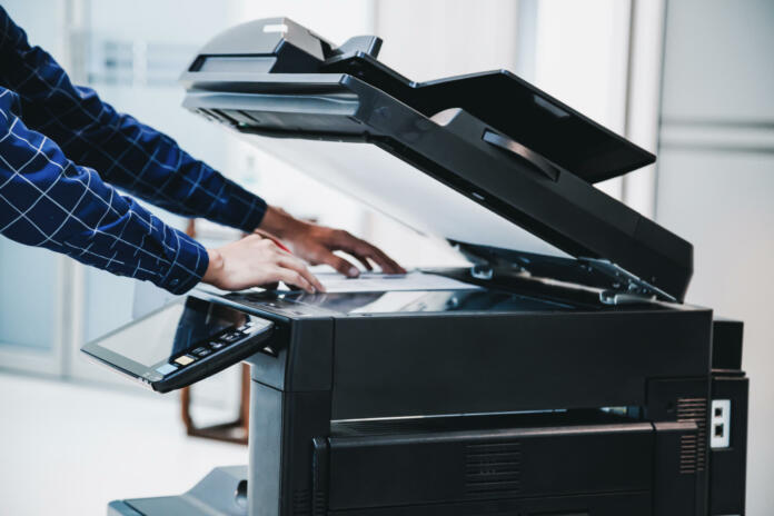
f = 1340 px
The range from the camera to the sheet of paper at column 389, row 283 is 1.71 metres.
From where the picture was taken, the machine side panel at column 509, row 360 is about 1.44 metres away.
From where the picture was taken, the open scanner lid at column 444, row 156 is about 1.38 metres away.
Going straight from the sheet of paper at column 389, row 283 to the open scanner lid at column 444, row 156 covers 0.36 metres.
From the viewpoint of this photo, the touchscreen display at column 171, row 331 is 1.50 metres away.
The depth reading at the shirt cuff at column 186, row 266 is 1.49 metres.
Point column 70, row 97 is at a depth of 1.83 metres.
